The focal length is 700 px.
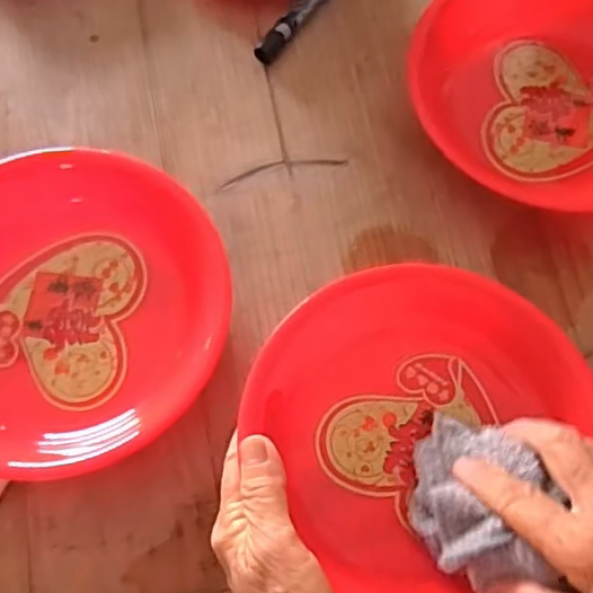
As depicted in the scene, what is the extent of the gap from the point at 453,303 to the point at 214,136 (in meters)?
0.204

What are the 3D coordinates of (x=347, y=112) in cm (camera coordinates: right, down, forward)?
(3.5, -12.4, 48.1)

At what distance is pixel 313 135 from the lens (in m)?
0.475

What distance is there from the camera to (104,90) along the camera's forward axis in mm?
493

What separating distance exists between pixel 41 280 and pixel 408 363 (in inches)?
8.94

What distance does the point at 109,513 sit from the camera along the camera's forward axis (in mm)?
386

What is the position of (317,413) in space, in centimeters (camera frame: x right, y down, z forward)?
(1.1, 6.4, 37.8)

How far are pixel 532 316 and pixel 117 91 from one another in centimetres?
31.5

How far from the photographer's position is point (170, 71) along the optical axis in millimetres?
499

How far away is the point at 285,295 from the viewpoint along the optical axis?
1.413 feet

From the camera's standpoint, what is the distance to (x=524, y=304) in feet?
1.231

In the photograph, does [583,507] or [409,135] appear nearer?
[583,507]

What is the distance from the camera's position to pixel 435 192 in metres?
0.455

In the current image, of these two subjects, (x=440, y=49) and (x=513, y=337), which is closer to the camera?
(x=513, y=337)

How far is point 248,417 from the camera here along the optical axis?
0.354 metres

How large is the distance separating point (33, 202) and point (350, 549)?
27.4cm

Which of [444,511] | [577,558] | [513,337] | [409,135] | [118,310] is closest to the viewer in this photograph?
[577,558]

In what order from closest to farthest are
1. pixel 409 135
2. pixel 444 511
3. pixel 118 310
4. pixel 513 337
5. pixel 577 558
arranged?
pixel 577 558 < pixel 444 511 < pixel 513 337 < pixel 118 310 < pixel 409 135

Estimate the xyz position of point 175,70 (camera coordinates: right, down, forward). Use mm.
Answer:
(-84, -157, 500)

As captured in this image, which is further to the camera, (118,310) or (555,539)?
(118,310)

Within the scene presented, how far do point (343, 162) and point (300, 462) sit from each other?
7.96 inches

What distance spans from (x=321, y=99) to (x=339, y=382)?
208 mm

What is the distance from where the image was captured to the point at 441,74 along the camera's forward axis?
45.8cm
